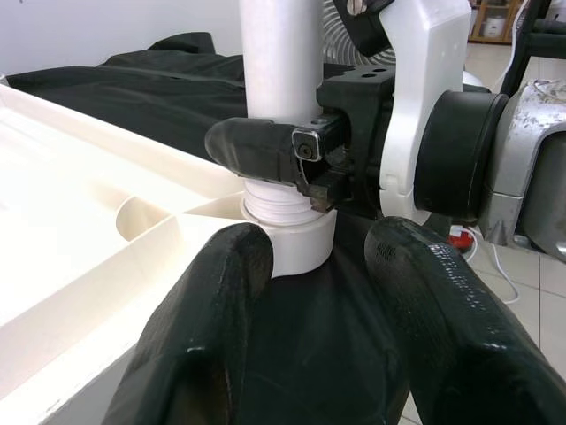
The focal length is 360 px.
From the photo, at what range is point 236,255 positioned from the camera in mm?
76

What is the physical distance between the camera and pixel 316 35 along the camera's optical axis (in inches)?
5.96

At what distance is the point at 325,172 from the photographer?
14.5 cm

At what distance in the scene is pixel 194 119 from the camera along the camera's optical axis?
0.400 m

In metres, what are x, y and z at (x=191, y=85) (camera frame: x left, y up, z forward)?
(0.133, 0.172, 0.501)

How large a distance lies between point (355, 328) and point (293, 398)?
0.047 meters

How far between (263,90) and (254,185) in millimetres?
45

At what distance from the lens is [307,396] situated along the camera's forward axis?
15.3 centimetres

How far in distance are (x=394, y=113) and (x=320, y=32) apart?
2.38 inches

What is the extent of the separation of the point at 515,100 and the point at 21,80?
618 mm

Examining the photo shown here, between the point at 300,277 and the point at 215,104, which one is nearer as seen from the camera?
the point at 300,277

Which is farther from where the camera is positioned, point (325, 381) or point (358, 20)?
point (325, 381)

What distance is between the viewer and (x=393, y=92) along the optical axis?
12.8 cm

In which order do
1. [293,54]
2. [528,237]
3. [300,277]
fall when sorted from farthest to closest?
[300,277]
[293,54]
[528,237]

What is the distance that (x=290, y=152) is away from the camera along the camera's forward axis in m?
0.137

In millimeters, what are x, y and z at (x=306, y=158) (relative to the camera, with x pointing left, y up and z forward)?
(-7, 19, 131)

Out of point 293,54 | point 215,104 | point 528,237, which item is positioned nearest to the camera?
point 528,237

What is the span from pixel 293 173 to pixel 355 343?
9.1 centimetres

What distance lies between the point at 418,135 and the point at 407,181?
0.015 meters

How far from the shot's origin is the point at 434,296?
63mm

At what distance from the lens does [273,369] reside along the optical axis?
16.4 centimetres

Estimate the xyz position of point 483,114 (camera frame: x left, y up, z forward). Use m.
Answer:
(-0.061, 0.029, 0.111)

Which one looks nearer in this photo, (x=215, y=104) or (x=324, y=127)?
(x=324, y=127)
